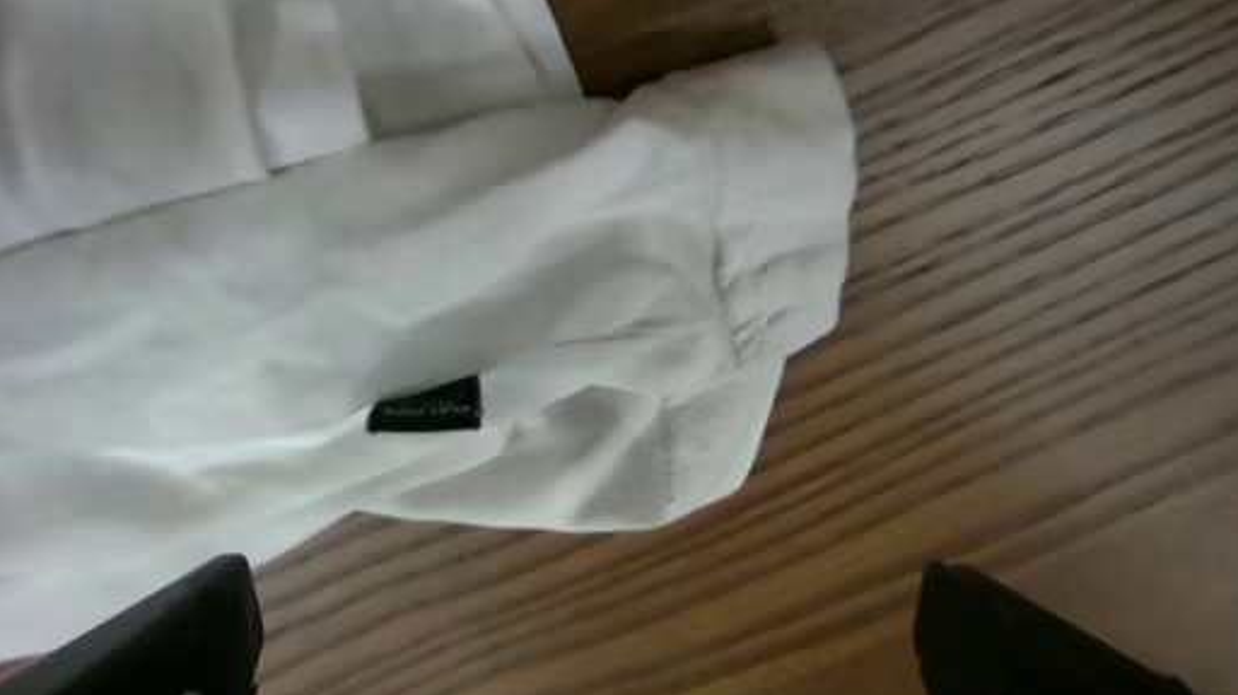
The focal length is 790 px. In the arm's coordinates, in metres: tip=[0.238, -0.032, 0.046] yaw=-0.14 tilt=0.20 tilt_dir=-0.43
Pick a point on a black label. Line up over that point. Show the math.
Black label: pixel (445, 409)
Where the gripper would land: (560, 412)
Offset right in the picture ≈ -0.018 m
Offset up in the picture ≈ 0.007 m
Picture right, in the arm's axes = (cos(yaw), sin(yaw)) = (cos(-0.14), sin(-0.14)) = (0.990, -0.140)
Picture up, in the arm's axes = (-sin(yaw), cos(yaw)) = (0.140, 0.990)
Move = offset right × picture right + offset up × picture up = -0.018 × (0.990, -0.140) + 0.007 × (0.140, 0.990) = (-0.017, 0.009) m
New position = tip + move = (0.238, -0.032) + (-0.017, 0.009) = (0.221, -0.023) m
Length of the move = √((-0.017)² + 0.009²) = 0.019 m
Lined up to begin with (within 0.02 m)? 0.019 < 0.02, so yes
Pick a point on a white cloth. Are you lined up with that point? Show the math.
White cloth: pixel (112, 387)
Where the gripper would land: (560, 412)
Offset right in the picture ≈ -0.062 m
Offset up in the picture ≈ 0.016 m
Picture right, in the arm's axes = (cos(yaw), sin(yaw)) = (cos(-0.14), sin(-0.14)) = (0.990, -0.140)
Picture up, in the arm's axes = (-sin(yaw), cos(yaw)) = (0.140, 0.990)
Move = offset right × picture right + offset up × picture up = -0.062 × (0.990, -0.140) + 0.016 × (0.140, 0.990) = (-0.059, 0.025) m
New position = tip + move = (0.238, -0.032) + (-0.059, 0.025) = (0.179, -0.007) m
Length of the move = √((-0.059)² + 0.025²) = 0.064 m
Lined up (within 0.02 m)? 0.064 ≥ 0.02, so no
